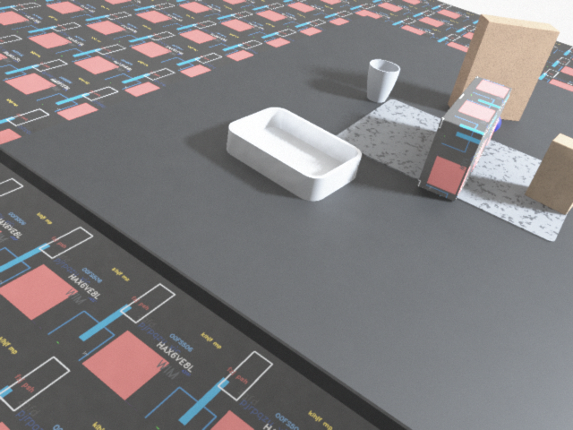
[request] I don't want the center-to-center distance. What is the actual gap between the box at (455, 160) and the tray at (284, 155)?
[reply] about 3.7 in
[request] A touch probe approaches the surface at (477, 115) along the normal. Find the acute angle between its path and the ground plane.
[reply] about 90°
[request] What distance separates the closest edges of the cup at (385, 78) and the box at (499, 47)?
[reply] about 4.9 in
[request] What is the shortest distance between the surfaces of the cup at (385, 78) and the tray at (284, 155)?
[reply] about 8.8 in
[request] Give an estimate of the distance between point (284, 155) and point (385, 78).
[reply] about 11.7 in
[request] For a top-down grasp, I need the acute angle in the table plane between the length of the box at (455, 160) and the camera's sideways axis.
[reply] about 60°
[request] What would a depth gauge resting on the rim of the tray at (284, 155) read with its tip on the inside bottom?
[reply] about 1.3 in
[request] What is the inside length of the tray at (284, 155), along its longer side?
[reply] about 6.6 in
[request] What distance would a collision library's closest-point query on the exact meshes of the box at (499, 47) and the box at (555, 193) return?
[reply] about 9.4 in
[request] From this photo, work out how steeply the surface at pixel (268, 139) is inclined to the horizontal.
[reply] about 0°
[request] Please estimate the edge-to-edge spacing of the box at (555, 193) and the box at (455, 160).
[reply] about 3.4 in
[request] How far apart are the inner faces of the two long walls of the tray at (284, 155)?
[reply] about 4.4 in
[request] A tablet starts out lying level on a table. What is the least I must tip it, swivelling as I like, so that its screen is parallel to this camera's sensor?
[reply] about 53°
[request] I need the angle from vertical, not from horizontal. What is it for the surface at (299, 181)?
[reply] about 0°
